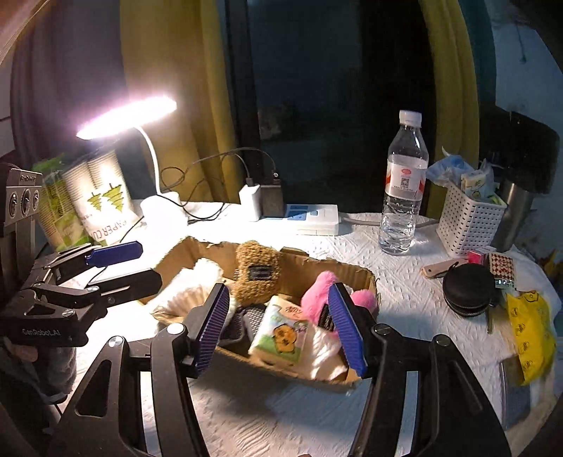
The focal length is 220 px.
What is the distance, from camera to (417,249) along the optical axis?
0.33 metres

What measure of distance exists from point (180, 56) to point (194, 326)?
61.6 cm

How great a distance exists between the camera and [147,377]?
0.599 feet

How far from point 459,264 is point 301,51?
30.74 inches

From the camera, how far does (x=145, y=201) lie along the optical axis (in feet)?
1.37

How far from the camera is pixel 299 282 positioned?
26.5 centimetres

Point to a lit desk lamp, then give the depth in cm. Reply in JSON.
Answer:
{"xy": [127, 116], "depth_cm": 21.7}

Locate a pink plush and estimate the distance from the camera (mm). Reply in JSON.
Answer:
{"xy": [318, 292], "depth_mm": 194}

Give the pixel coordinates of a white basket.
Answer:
(470,221)

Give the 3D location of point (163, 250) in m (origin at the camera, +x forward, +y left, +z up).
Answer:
(0.389, 0.229, -0.041)

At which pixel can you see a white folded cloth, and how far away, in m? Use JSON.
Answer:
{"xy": [324, 355], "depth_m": 0.182}

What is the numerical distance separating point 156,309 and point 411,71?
102.6 cm

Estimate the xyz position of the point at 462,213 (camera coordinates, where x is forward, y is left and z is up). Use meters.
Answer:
(0.259, -0.299, 0.027)

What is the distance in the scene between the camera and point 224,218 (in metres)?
0.47

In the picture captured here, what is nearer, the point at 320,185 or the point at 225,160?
the point at 225,160

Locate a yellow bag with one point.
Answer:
(531, 334)

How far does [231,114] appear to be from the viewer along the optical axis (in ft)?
1.73

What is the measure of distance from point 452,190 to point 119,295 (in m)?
0.46

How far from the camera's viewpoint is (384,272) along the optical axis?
297 millimetres

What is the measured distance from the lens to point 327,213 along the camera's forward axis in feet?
1.33

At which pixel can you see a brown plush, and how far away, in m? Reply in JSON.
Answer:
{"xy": [257, 274], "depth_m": 0.233}

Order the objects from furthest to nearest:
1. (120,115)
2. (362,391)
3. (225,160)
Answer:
(225,160) → (120,115) → (362,391)

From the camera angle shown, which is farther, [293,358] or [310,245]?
[310,245]
